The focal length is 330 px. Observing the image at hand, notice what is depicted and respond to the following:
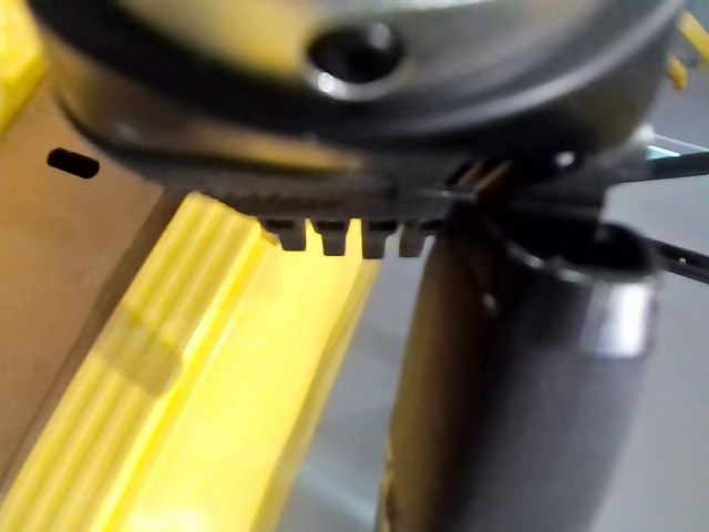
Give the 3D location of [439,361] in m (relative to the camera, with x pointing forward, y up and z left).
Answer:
(0.063, -0.015, -0.013)

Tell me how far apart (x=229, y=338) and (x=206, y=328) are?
22 mm

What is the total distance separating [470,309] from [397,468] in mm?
47

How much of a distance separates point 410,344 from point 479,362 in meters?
0.024

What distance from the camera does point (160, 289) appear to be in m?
0.163

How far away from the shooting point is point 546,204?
57mm

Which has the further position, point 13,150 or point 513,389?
point 13,150

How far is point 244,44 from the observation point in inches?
1.61

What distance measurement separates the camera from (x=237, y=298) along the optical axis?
0.574ft

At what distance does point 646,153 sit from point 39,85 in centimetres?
65.2

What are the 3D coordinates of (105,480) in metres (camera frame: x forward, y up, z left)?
(0.147, -0.089, 0.120)

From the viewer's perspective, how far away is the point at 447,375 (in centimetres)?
6.0

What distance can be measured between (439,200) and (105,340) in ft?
0.584

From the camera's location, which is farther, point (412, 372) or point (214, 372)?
point (214, 372)

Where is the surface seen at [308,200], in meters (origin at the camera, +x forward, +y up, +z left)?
(0.065, 0.016, 0.012)

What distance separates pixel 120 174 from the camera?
38.9 centimetres

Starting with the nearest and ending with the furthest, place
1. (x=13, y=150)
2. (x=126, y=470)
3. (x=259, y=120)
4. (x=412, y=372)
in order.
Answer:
(x=259, y=120)
(x=412, y=372)
(x=126, y=470)
(x=13, y=150)

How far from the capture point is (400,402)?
0.256 feet

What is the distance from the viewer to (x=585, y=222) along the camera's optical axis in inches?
2.22

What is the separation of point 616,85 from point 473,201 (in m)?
0.025

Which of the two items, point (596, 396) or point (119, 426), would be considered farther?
point (119, 426)

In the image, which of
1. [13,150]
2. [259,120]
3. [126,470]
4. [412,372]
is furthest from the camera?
[13,150]

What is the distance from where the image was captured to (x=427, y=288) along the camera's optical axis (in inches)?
2.76
